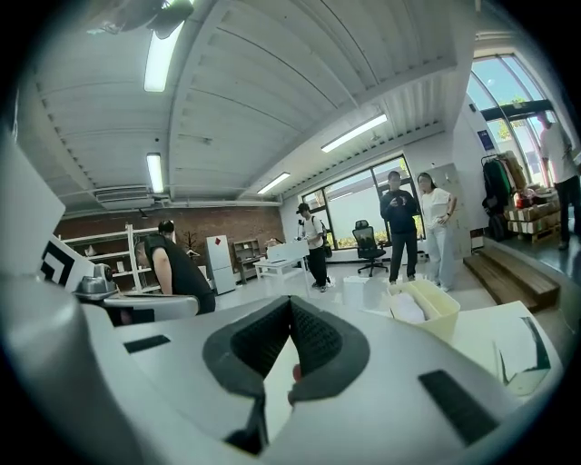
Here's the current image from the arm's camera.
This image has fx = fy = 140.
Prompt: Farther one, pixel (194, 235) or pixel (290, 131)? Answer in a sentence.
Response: Pixel (194, 235) is more distant.

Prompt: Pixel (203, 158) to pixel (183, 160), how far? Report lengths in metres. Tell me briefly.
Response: roughly 0.37 metres

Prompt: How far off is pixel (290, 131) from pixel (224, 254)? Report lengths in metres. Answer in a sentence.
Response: The distance is about 3.17 metres.

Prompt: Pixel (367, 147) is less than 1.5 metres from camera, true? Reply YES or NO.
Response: NO

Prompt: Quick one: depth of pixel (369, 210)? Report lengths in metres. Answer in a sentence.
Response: I'd estimate 3.36 metres.

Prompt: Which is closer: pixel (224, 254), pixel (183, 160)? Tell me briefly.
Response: Closer: pixel (183, 160)

